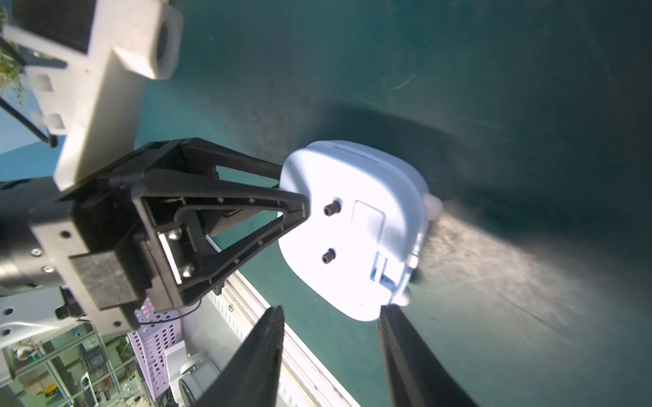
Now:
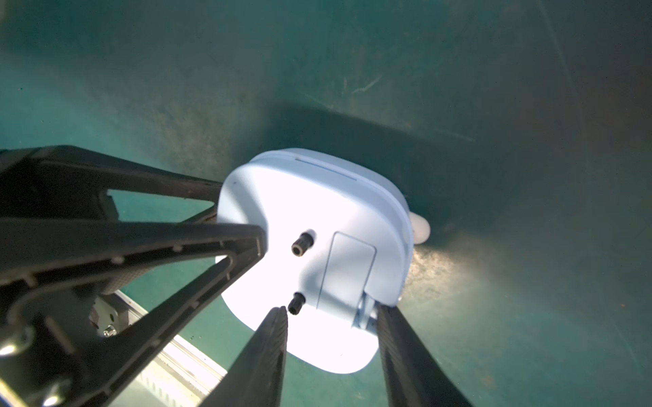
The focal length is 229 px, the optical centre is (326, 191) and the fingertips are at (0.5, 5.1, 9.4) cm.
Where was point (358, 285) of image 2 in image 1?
[373, 244]
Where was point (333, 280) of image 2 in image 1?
[355, 239]
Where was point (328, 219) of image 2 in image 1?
[351, 190]
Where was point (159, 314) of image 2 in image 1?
[239, 244]
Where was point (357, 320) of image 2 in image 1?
[373, 275]
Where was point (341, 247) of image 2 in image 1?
[360, 213]
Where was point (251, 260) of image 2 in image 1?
[299, 220]
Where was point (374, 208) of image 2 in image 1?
[384, 183]
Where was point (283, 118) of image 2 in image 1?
[335, 116]
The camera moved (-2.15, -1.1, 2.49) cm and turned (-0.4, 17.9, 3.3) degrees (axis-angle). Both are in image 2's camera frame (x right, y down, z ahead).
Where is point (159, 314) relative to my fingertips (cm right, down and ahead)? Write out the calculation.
Same point in image 1: (239, 244)
Lens distortion: small
Without the rotation = (239, 244) rotated by (0.4, -17.9, -3.3) degrees = (147, 261)
Parallax in y = 261 - 314 = -53 px
Pixels from centre = 261 - 191 = 70 px
Depth = (focal length × move down - pixels from centre × move ahead) / parallax = (229 × (-1.1) - 70 × 2.49) / (-53) = (-251.9 - 174.3) / (-53) = -426.2 / (-53) = 8.0 cm
Right of the camera ≈ -5.9 cm
Down from the camera ≈ 4.0 cm
From the fingertips = (right, down, depth) - fingertips = (-5.9, 4.0, 8.0) - (0.5, 5.1, 9.4) = (-6.4, -1.1, -1.4) cm
Is that point where the fingertips would close? no
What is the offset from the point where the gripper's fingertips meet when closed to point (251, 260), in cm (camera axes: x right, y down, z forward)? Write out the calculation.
Same point in image 1: (299, 220)
Lens distortion: small
Without the rotation = (299, 220) rotated by (0.4, -17.9, -3.3) degrees = (223, 225)
Parallax in y = 225 - 260 = -35 px
Pixels from centre = 225 - 191 = 34 px
Depth = (focal length × move down - pixels from centre × move ahead) / parallax = (229 × (-1.1) - 34 × 2.49) / (-35) = (-251.9 - 84.66) / (-35) = -336.56 / (-35) = 9.6 cm
Right of the camera ≈ -3.1 cm
Down from the camera ≈ 2.7 cm
From the fingertips = (right, down, depth) - fingertips = (-3.1, 2.7, 9.6) - (0.5, 5.1, 9.4) = (-3.6, -2.4, 0.2) cm
Is that point where the fingertips would close? no
